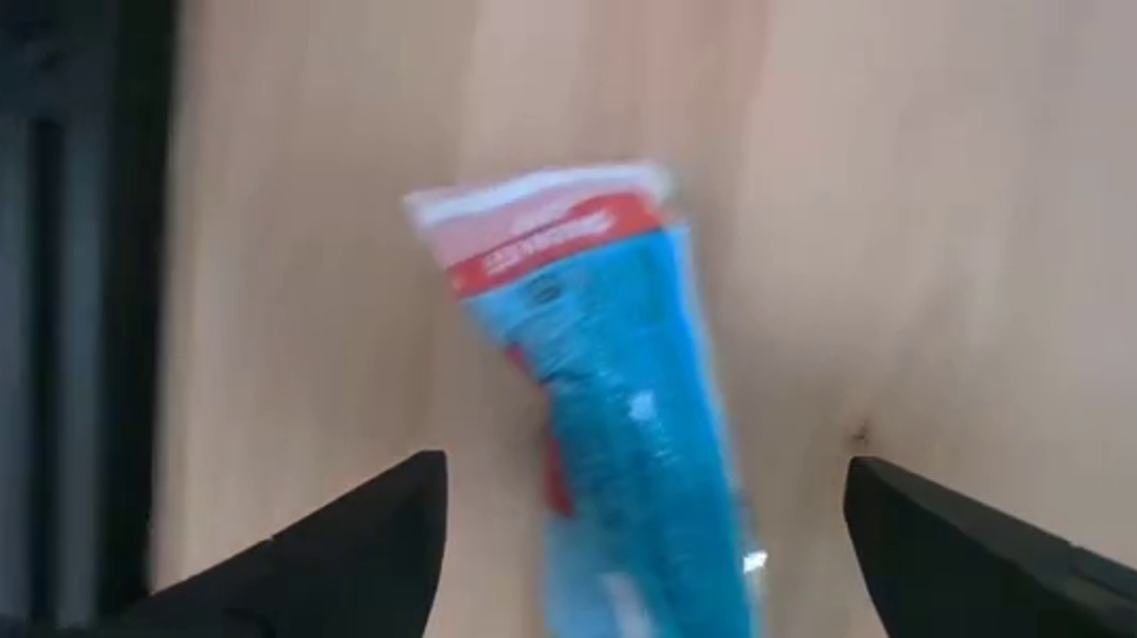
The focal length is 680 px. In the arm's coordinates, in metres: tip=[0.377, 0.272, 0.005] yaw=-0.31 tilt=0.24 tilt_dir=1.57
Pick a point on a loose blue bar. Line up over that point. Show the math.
Loose blue bar: pixel (626, 423)
Going straight down, the gripper lands at: (659, 488)
Error right in the image ≈ -0.006 m
Error up in the image ≈ 0.015 m
Image right, in the arm's axes = (cos(yaw), sin(yaw)) = (cos(-0.31), sin(-0.31)) = (0.952, -0.305)
Image up, in the arm's axes = (-sin(yaw), cos(yaw)) = (0.305, 0.952)
Move = error right · image right + error up · image up = -0.006 · (0.952, -0.305) + 0.015 · (0.305, 0.952) = (-0.001, 0.016) m
New position = tip + move = (0.377, 0.272) + (-0.001, 0.016) = (0.376, 0.288) m
Length of the move = √((-0.001)² + 0.016²) = 0.016 m
Lined up already (within 0.02 m)? 0.016 < 0.02, so yes
